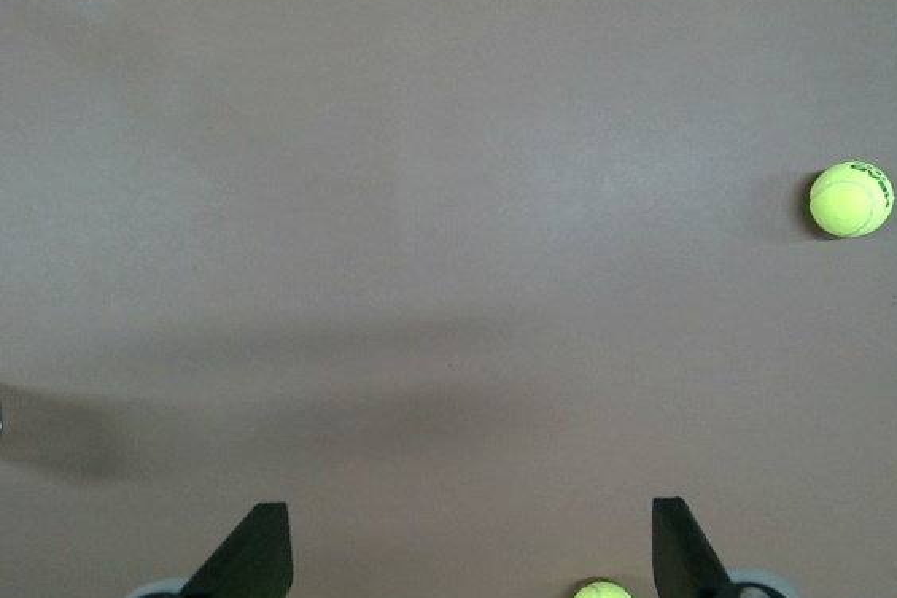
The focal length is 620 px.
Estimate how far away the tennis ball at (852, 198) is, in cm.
53.7
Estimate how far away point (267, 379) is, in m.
0.604
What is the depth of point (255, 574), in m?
0.129
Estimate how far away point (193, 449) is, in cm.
61.2
